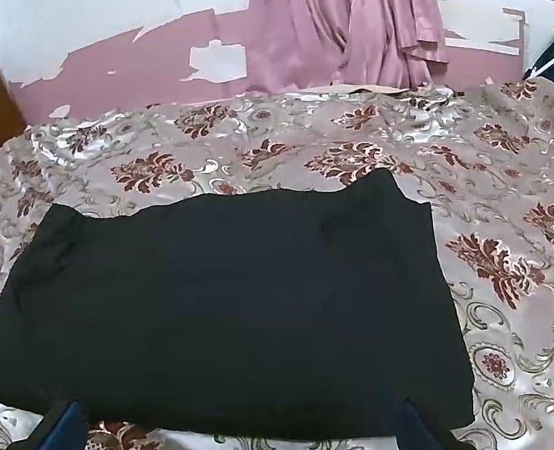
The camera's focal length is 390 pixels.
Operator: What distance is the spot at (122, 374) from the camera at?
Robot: 12.6 in
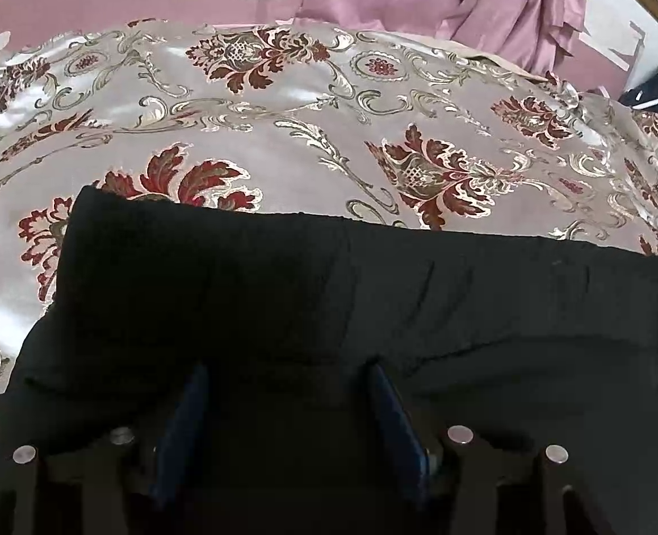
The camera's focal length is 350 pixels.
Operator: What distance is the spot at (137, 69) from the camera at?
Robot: 14.1 in
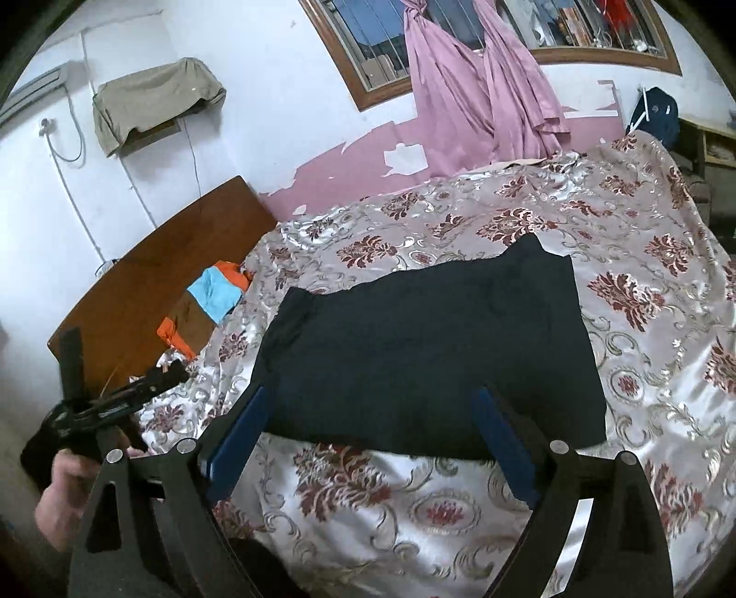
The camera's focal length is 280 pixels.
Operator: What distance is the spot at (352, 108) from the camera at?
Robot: 44.9 in
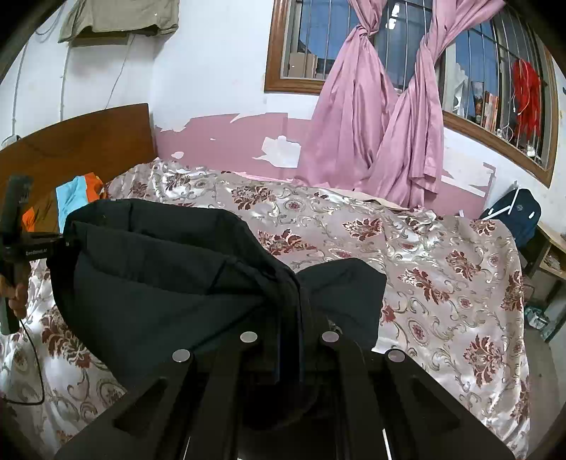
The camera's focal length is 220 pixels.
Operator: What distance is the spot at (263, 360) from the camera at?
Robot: 2.8 in
